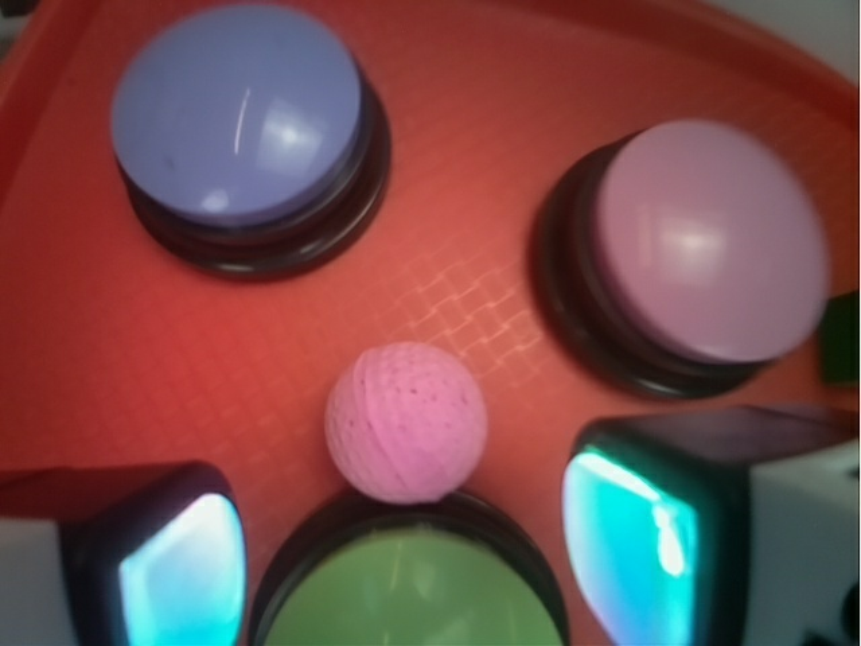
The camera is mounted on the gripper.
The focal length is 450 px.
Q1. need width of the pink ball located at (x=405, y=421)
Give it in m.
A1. 0.039 metres

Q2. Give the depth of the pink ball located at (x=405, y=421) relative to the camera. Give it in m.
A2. 0.100 metres

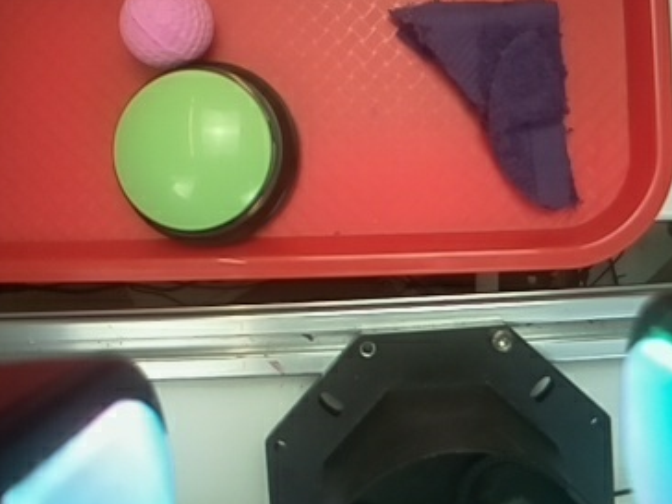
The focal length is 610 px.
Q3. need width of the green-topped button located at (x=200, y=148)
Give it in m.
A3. 0.077 metres

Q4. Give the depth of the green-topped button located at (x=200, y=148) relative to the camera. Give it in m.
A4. 0.258 metres

